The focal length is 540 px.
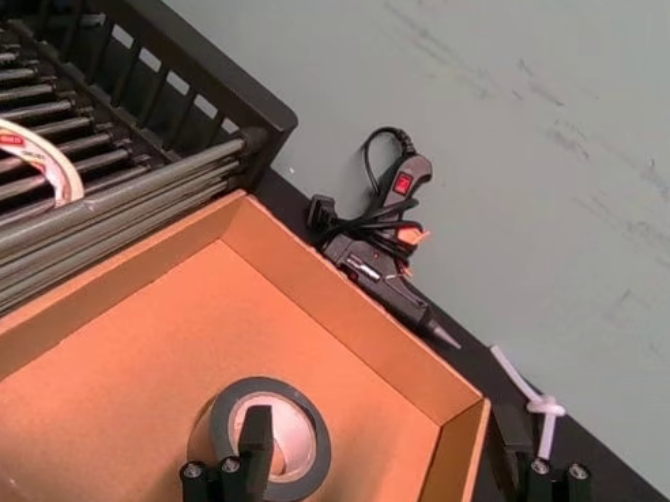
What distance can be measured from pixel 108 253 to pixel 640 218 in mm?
327

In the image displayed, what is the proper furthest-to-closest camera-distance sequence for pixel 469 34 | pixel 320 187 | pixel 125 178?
pixel 320 187 → pixel 469 34 → pixel 125 178

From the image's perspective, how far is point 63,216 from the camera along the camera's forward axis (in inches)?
7.74

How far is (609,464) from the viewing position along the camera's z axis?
1.365 ft

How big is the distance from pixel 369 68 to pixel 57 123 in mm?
207

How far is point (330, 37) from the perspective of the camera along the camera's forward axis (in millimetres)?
393

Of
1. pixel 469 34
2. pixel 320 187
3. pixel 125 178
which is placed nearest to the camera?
pixel 125 178

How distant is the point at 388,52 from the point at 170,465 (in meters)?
0.30

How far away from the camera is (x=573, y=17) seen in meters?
0.32

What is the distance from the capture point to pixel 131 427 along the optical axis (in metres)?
0.24

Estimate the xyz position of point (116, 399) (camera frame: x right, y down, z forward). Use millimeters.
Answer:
(-97, 66, 241)

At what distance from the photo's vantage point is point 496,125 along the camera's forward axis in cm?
36.6

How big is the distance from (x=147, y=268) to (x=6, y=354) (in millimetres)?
82

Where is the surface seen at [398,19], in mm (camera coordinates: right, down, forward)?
(44, -159, 368)

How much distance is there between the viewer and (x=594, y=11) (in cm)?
31.9

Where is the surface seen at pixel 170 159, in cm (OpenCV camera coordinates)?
(-10.5, -5.9, 35.2)

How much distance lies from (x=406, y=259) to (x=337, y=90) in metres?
0.14

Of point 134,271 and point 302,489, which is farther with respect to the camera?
point 134,271

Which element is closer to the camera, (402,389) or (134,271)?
(134,271)

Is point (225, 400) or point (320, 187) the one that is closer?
point (225, 400)

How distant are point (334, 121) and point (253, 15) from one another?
3.93 inches

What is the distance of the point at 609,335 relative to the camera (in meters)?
0.39

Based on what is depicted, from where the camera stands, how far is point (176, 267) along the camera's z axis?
316 mm
